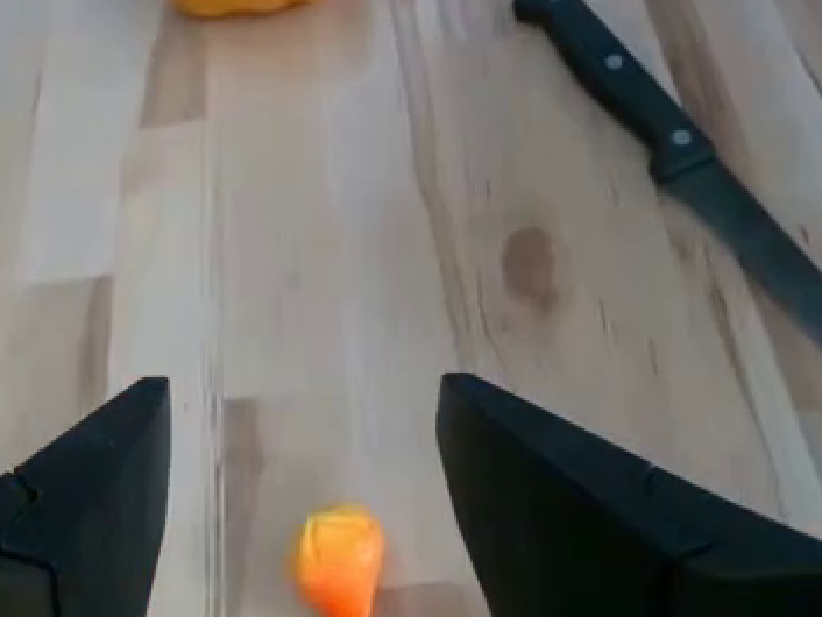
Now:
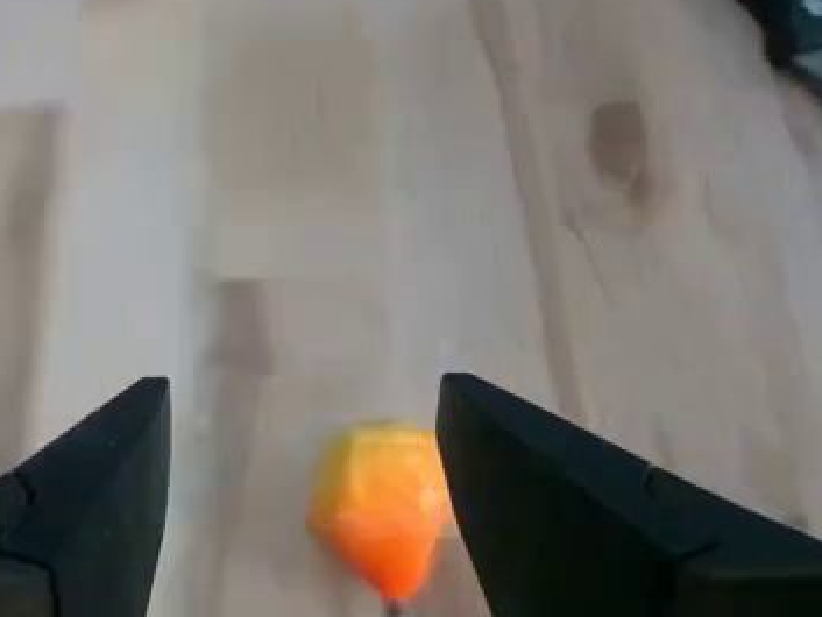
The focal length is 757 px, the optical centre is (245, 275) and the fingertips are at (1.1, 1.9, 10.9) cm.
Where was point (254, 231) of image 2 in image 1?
[252, 362]
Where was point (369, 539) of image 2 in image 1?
[330, 589]
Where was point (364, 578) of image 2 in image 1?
out of view
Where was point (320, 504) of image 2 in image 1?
[298, 566]
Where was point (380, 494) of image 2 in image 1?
[327, 558]
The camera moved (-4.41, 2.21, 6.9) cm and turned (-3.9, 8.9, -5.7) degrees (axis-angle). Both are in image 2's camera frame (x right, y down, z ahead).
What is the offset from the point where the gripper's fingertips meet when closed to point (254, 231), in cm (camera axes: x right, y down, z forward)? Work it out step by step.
Match in image 1: (252, 362)
Lens distortion: small
Corrected for the turn = (252, 362) rotated by (3.9, -8.9, 5.7) degrees = (128, 305)
Disparity in x = 128 - 254 = -126 px
Pixels from centre = 128 - 245 = -117 px
Depth = (focal length * move right - pixels from centre * move ahead) / disparity = (757 * (-4.41) - (-117) * 6.9) / (-126) = (-3338.37 - (-807.3)) / (-126) = -2531.07 / (-126) = 20.1 cm
Right of the camera = (x - centre x) * depth / focal length = (254 - 245) * 20.1 / 757 = 0.2 cm
Down from the camera = (y - centre y) * depth / focal length = (231 - 275) * 20.1 / 757 = -1.2 cm
Offset = (right, down, depth) - fingertips = (0.2, -1.2, 20.1) - (1.1, 1.9, 10.9) = (-0.9, -3.1, 9.2) cm
Between the fingers? no
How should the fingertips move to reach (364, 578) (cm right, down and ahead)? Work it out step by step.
Match in image 1: out of view, so can't triangulate
Depth ≈ 15.1 cm
Right of the camera = (x - centre x) * depth / focal length = (364 - 245) * 15.1 / 757 = 2.4 cm
Down from the camera = (y - centre y) * depth / focal length = (578 - 275) * 15.1 / 757 = 6.0 cm
Offset = (right, down, depth) - fingertips = (2.4, 6.0, 15.1) - (1.1, 1.9, 10.9) = (1.3, 4.1, 4.2) cm
Between the fingers? no
